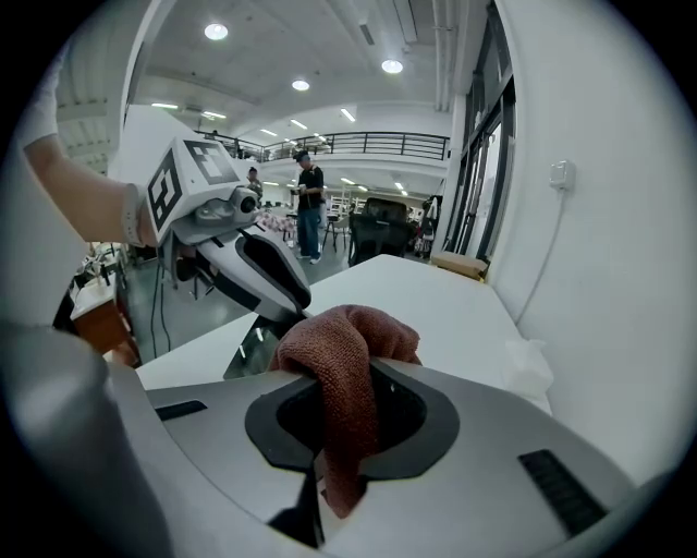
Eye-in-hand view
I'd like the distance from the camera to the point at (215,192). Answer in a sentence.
From the lens, the point at (215,192) is about 0.4 feet away.

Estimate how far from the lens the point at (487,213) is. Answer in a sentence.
The distance between the lens and the point at (487,213) is 5.0 feet.

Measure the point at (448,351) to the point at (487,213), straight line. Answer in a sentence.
The straight-line distance between the point at (448,351) and the point at (487,213) is 6.7 feet.

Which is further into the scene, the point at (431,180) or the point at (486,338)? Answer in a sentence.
Measured from the camera, the farther of the point at (431,180) and the point at (486,338) is the point at (431,180).

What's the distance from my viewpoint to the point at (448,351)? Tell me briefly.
The point at (448,351) sits 0.9 feet from the camera.

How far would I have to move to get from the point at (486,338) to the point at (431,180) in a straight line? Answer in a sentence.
The distance separating the point at (486,338) and the point at (431,180) is roughly 17.9 feet.

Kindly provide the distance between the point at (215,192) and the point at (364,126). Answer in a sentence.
Between the point at (215,192) and the point at (364,126), the distance is 20.6 feet.

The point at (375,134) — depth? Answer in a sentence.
The distance from the camera to the point at (375,134) is 13.8 feet.

